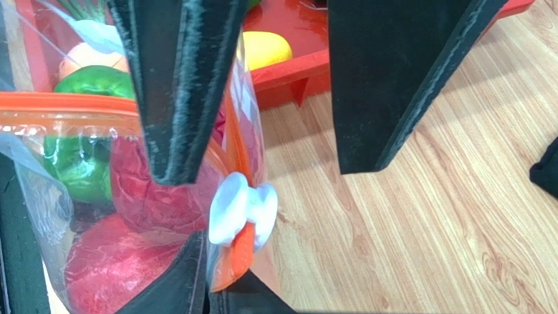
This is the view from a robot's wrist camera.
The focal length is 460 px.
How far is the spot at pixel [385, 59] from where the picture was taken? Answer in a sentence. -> The z-distance from the camera to the spot at pixel [385, 59] is 10.7 cm.
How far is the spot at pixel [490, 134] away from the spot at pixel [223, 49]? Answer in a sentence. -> distance from the spot at pixel [490, 134] to the spot at pixel [223, 49] is roughly 44.7 cm
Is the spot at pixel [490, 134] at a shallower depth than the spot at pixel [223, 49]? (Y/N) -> N
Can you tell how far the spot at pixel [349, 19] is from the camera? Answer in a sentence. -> The spot at pixel [349, 19] is at a depth of 11.5 cm.
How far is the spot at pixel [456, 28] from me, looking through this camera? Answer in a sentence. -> Seen from the camera, the spot at pixel [456, 28] lies at a depth of 9.4 cm.
